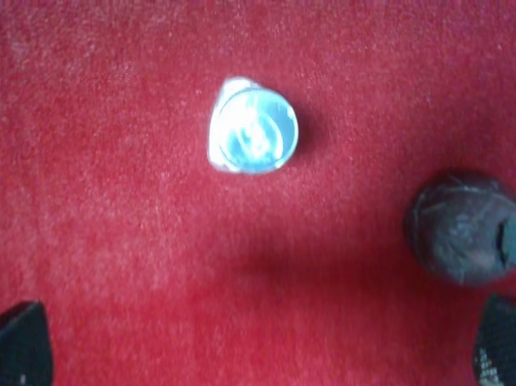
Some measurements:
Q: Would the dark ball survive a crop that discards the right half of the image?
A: no
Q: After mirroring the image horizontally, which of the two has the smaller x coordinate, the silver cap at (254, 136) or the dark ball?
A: the dark ball
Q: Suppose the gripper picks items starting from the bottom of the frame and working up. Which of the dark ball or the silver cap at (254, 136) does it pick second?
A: the silver cap
